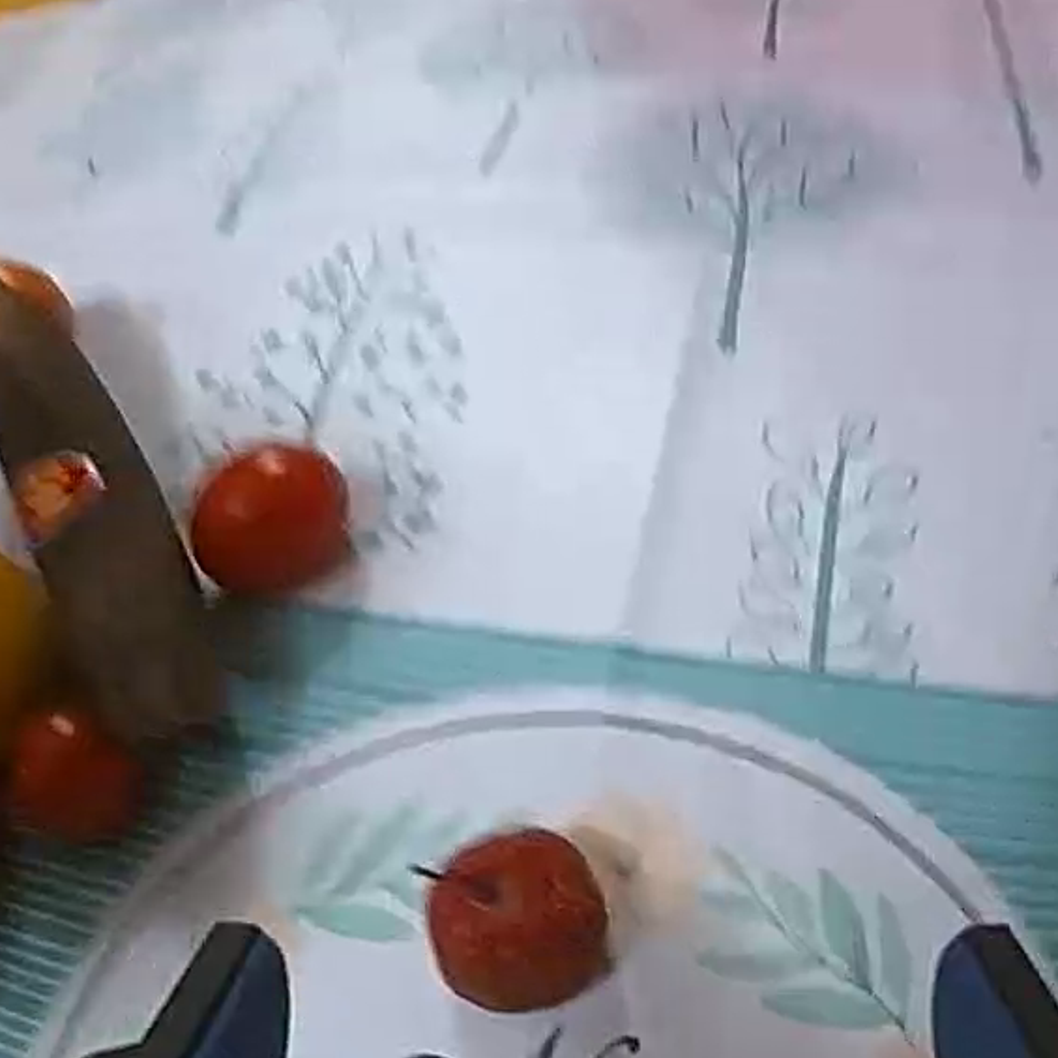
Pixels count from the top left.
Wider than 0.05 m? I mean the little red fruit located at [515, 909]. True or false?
false

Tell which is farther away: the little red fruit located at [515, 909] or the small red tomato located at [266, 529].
the small red tomato

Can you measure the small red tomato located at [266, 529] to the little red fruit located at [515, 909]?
10.1 cm

